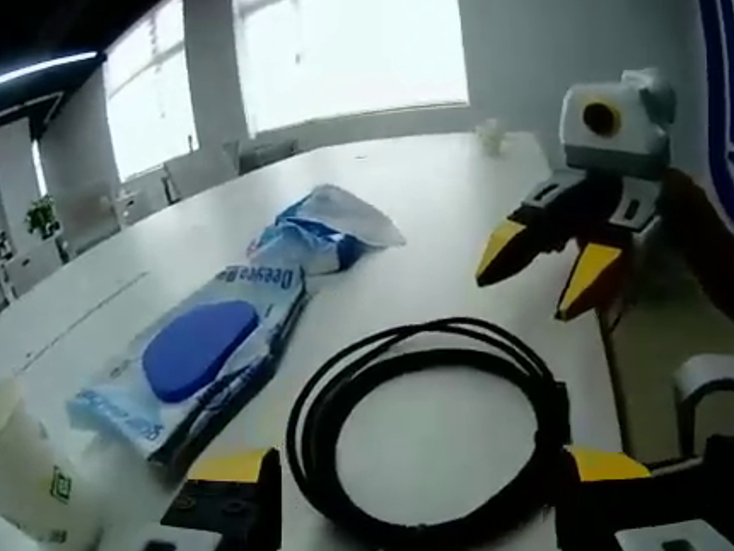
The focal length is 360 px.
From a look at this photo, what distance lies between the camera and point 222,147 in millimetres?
1931

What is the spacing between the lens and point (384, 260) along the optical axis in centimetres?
35.8

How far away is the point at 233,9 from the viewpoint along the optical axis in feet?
7.480

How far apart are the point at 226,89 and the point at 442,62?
1822mm

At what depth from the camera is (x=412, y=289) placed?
0.295 metres

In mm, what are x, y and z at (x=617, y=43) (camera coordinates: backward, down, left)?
(-1444, -1437, -1409)

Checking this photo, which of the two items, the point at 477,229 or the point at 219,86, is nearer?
the point at 477,229

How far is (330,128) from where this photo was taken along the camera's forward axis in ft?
8.241

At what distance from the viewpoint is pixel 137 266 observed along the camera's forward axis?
1.772 ft

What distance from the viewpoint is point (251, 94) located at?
8.715ft

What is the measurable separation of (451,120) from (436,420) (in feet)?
7.576

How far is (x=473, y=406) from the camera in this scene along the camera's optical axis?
0.563ft

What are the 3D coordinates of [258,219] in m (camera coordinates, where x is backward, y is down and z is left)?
(-0.629, -0.100, 0.197)

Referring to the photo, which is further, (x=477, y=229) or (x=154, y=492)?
(x=477, y=229)

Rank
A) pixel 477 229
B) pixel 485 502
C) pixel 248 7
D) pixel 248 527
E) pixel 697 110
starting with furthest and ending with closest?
pixel 248 7 → pixel 697 110 → pixel 477 229 → pixel 485 502 → pixel 248 527

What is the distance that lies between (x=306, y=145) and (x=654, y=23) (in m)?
2.610

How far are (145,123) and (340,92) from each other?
2.481 meters

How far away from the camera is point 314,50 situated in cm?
229.8

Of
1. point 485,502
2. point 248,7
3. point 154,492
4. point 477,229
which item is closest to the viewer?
point 485,502

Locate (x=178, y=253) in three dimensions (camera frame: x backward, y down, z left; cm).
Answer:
(-54.6, -3.8, 31.7)

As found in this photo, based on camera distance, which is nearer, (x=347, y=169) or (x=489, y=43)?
(x=347, y=169)

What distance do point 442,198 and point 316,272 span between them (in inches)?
10.66

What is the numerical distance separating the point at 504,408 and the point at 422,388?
4.7 cm
